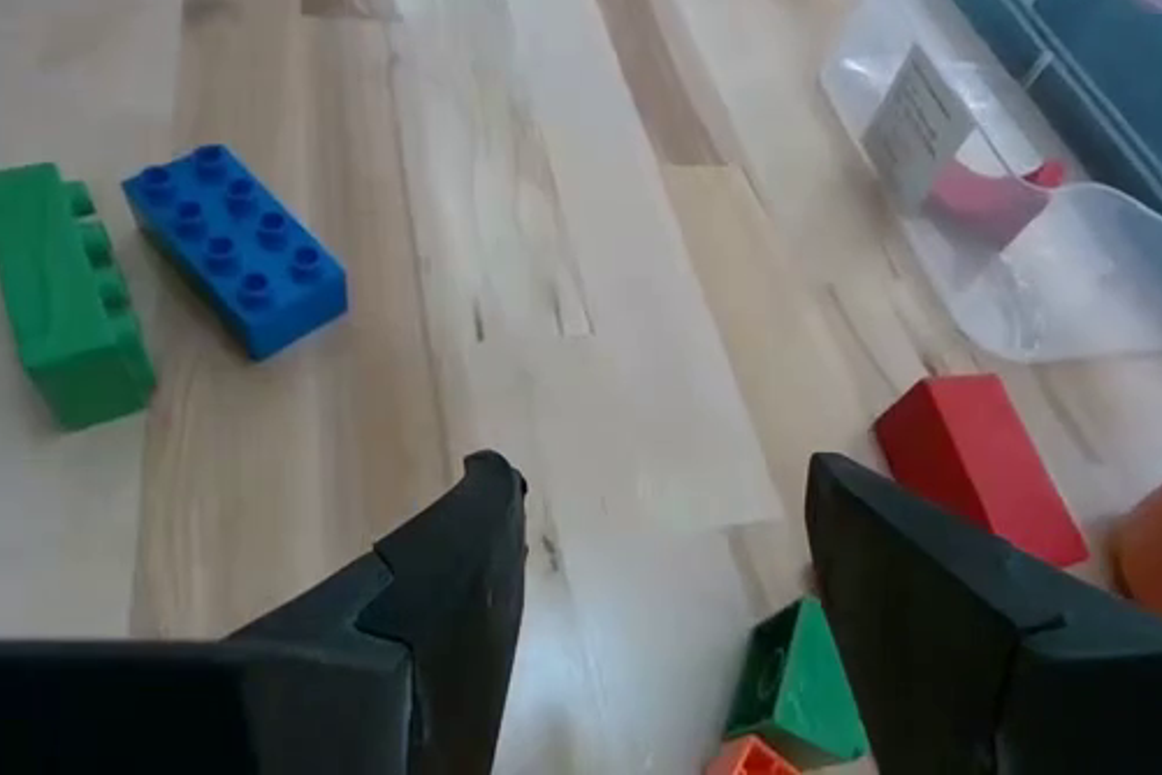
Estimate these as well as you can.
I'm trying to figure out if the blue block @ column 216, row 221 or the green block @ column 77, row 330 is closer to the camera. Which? green block
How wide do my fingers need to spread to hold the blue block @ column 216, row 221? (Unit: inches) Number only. 1.3
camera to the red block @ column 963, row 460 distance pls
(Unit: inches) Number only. 8.6
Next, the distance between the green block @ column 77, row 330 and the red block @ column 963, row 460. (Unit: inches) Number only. 9.3
